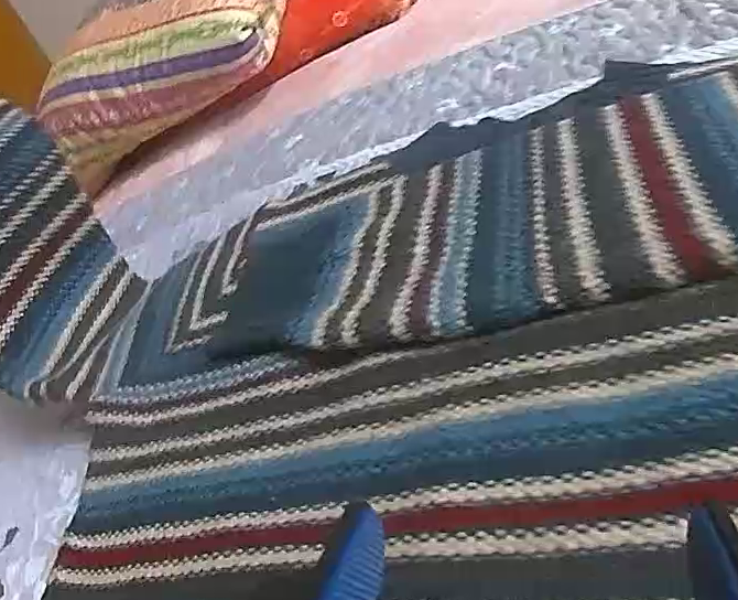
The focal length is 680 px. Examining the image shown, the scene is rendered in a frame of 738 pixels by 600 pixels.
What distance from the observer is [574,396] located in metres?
0.242

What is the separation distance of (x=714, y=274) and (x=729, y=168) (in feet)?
0.200

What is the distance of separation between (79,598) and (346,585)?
298mm

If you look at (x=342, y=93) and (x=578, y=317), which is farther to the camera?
(x=342, y=93)

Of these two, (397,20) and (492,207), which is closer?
(492,207)

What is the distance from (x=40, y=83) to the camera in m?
2.261

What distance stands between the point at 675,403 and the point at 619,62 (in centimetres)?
27.8

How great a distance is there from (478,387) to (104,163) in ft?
2.923

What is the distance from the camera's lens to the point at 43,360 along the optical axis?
17.92 inches

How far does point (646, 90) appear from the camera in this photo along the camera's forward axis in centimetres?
35.8

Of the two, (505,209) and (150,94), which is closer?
(505,209)

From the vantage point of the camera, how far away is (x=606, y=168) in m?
0.306

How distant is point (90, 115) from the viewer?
0.890 meters

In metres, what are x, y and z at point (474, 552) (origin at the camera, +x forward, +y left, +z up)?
(0.221, -0.034, -0.087)

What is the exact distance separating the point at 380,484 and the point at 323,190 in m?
0.260

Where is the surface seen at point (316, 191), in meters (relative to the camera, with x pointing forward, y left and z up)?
(0.487, 0.040, 0.078)

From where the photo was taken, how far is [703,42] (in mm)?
399

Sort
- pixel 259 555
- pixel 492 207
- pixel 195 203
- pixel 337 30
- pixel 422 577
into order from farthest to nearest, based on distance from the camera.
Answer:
1. pixel 337 30
2. pixel 195 203
3. pixel 492 207
4. pixel 259 555
5. pixel 422 577

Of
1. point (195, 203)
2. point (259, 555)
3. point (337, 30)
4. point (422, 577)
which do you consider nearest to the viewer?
point (422, 577)

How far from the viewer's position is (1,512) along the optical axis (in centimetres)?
48.9

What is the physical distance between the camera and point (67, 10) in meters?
2.158

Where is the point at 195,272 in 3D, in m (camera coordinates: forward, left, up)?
(0.501, 0.132, 0.021)

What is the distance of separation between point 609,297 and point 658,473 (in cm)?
8.0
